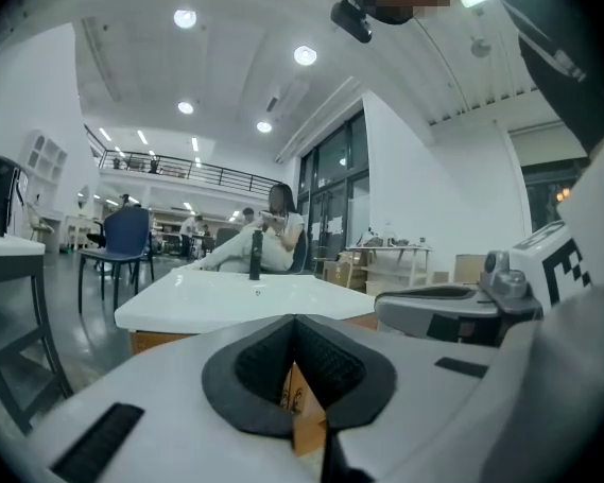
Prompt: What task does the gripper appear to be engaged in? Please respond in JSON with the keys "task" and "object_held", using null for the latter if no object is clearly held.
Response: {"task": "appears to be approaching or facing a white table with a dark upright object on it; the exact task is unclear", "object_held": null}

Prompt: Are the camera and the point at (239,296) less than 0.8 m apart? Write 1 for yes and 0 for no.
Response: 1

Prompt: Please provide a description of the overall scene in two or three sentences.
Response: The photo shows a spacious, bright indoor room with white walls, a high ceiling with round lights, and a railed upper level in the background. A person with long dark hair is seated behind a white-topped table on which a dark, upright object stands, and a blue chair is visible to the left. Grey and black gripper parts occupy the foreground.

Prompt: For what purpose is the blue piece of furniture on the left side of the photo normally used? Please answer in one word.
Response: Sitting

